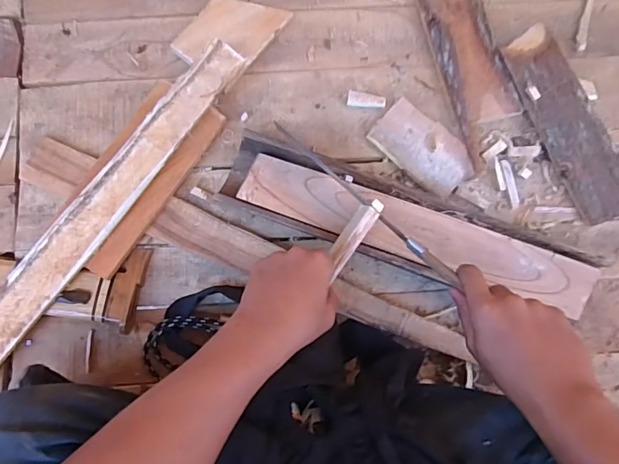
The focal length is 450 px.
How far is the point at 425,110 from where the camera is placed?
23.99 inches

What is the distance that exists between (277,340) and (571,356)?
22.7cm

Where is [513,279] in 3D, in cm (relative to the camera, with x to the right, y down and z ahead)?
(21.5, 5.1, 53.4)

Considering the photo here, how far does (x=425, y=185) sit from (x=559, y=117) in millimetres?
185

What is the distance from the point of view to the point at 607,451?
13.80 inches

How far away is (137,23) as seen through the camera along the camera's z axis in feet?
1.880

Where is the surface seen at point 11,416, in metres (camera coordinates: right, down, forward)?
(-0.208, 0.129, 0.292)

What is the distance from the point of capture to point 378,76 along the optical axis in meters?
0.609

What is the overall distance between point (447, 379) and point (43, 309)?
458 millimetres

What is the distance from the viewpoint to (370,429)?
0.398 meters

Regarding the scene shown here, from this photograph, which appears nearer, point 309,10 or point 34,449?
point 34,449

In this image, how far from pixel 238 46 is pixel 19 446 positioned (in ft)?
1.615

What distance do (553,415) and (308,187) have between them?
29.7 cm

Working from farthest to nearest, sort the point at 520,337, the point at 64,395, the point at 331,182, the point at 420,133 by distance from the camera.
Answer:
the point at 420,133, the point at 331,182, the point at 520,337, the point at 64,395

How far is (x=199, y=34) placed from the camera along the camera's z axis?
1.857 feet

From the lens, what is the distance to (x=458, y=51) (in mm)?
613

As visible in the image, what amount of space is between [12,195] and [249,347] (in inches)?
15.28

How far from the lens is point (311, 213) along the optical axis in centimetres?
52.0

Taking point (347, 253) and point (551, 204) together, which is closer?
point (347, 253)

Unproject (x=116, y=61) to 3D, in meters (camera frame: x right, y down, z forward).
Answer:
(-0.256, -0.225, 0.560)

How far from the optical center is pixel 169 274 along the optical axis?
531 millimetres

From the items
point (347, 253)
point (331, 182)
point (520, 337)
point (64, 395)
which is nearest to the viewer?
point (64, 395)

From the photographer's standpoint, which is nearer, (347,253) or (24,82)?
(347,253)
